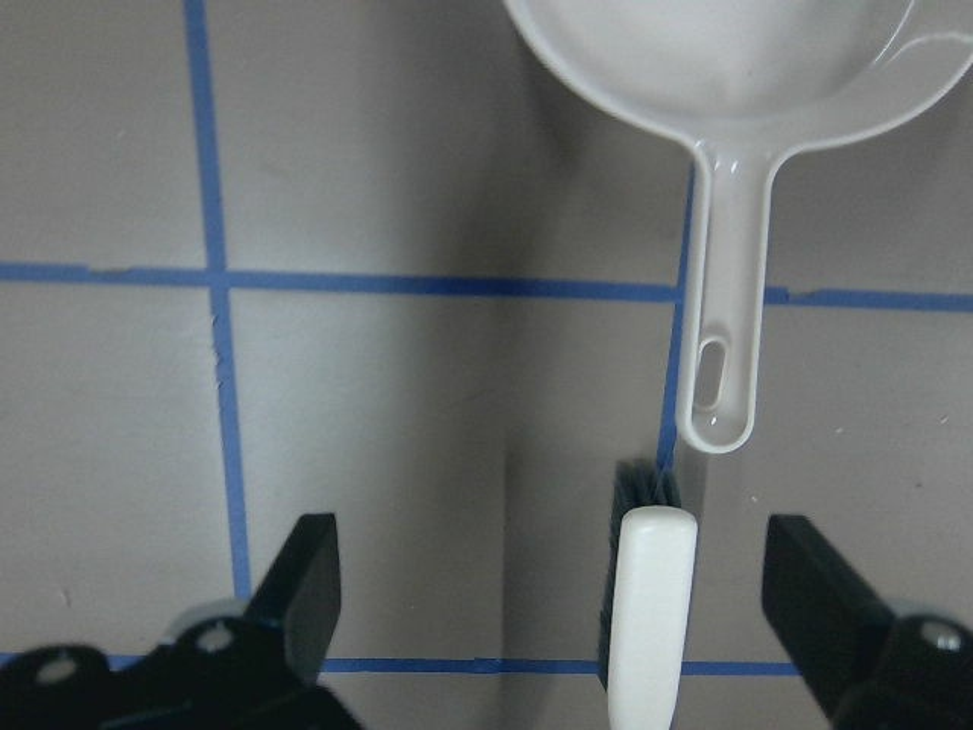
* **jaw tips to the brush handle at 657,540 forward along the approach axis:** 6.9 inches.
* **sideways and up-down end effector shift to the brush handle at 657,540:** Right: 2.4 inches / down: 3.4 inches.
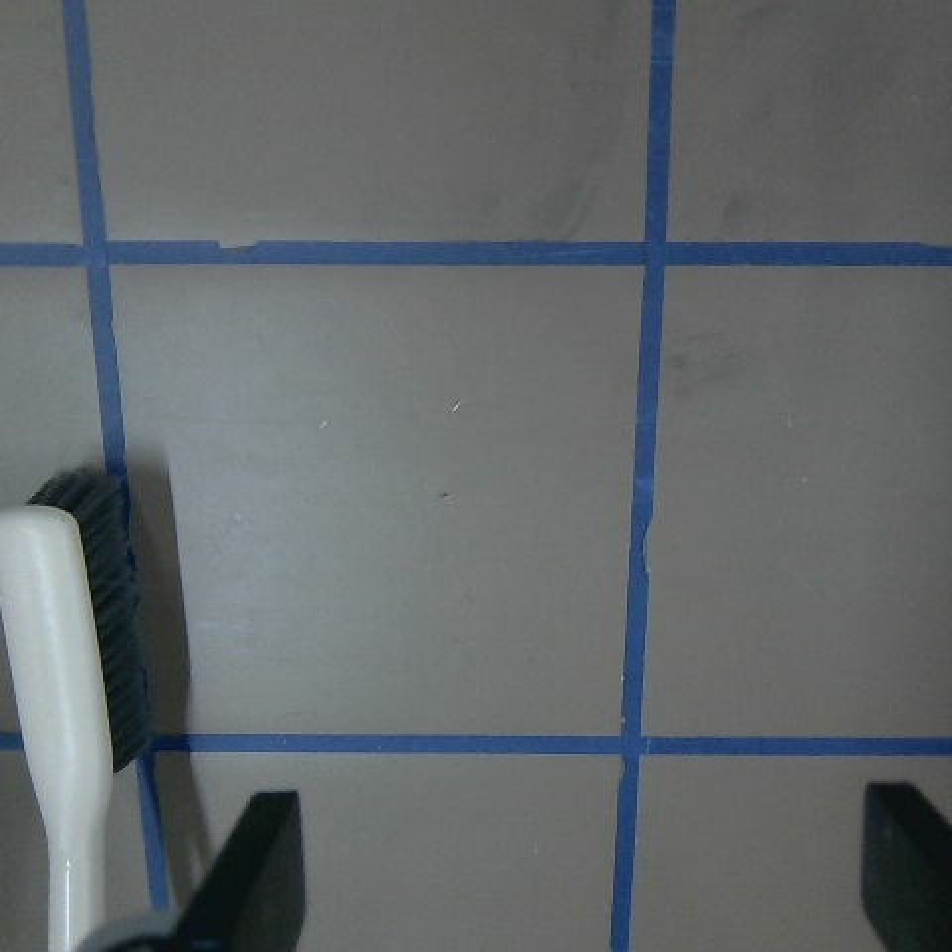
* **jaw tips to the brush handle at 34,540 forward along the approach axis:** 8.5 inches.
* **sideways and up-down end effector shift to the brush handle at 34,540:** Left: 8.2 inches / up: 0.4 inches.
